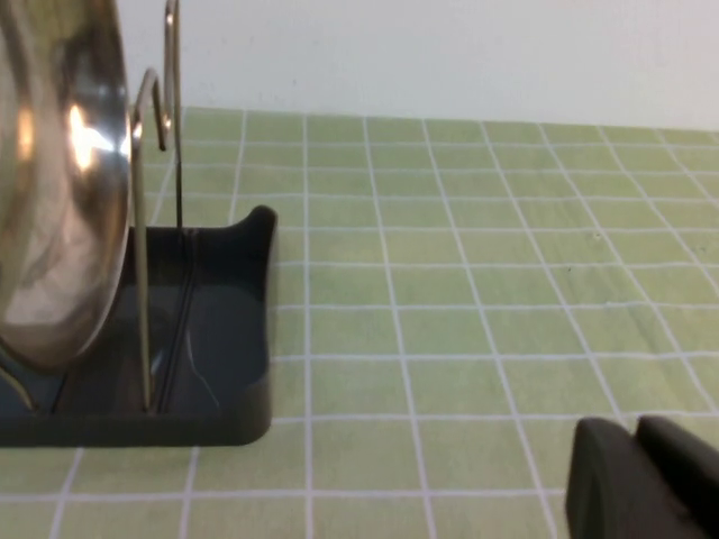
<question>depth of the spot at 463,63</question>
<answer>0.512 meters</answer>
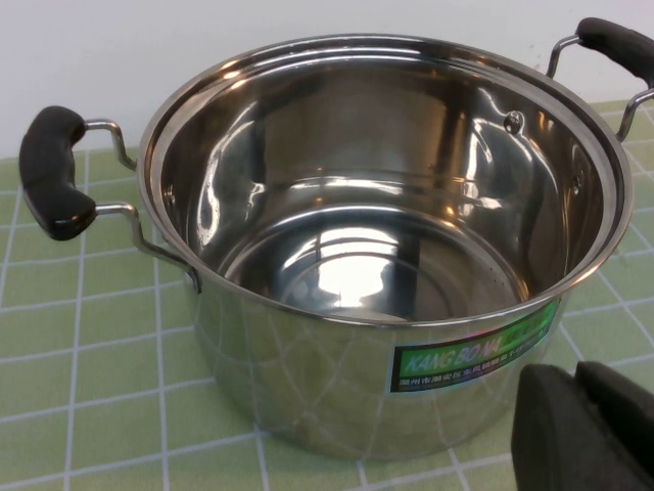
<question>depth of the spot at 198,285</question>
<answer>0.268 meters</answer>
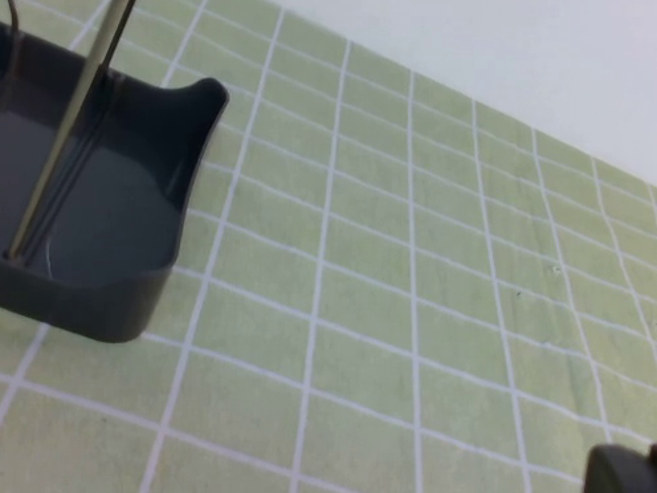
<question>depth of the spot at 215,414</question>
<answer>0.277 meters</answer>
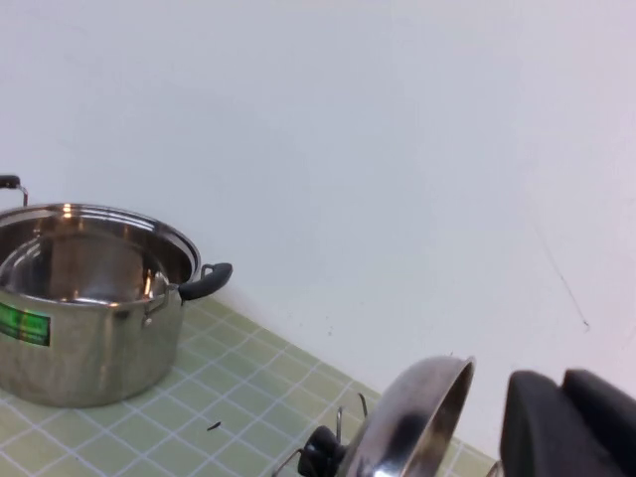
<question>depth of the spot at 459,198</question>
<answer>0.611 meters</answer>
